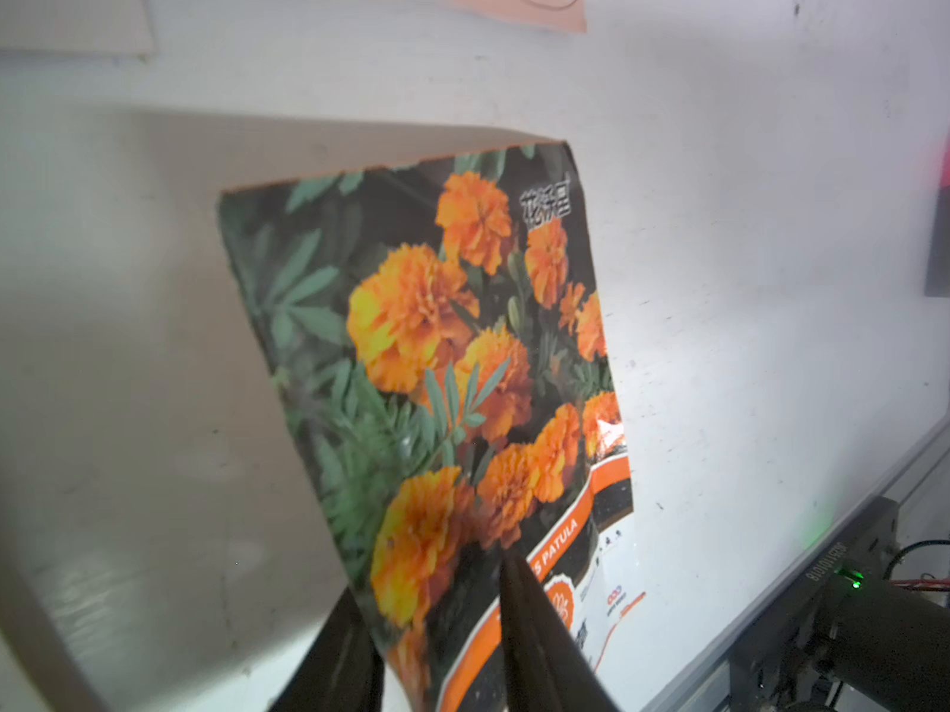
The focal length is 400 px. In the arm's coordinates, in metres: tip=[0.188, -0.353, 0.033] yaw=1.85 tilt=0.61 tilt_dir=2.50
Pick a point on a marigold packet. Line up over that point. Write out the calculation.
Marigold packet: pixel (415, 277)
Spot straight below the gripper: (447, 577)
Error right in the picture ≈ -0.007 m
Error up in the picture ≈ 0.066 m
Picture right, in the arm's axes = (cos(yaw), sin(yaw)) = (cos(1.85), sin(1.85)) = (-0.276, 0.961)
Picture up, in the arm's axes = (-sin(yaw), cos(yaw)) = (-0.961, -0.276)
Move = error right × picture right + error up × picture up = -0.007 × (-0.276, 0.961) + 0.066 × (-0.961, -0.276) = (-0.061, -0.025) m
Goal = tip + move = (0.188, -0.353) + (-0.061, -0.025) = (0.127, -0.378) m
Length of the move = √((-0.061)² + (-0.025)²) = 0.066 m
Already lined up (within 0.02 m)? 0.066 ≥ 0.02, so no
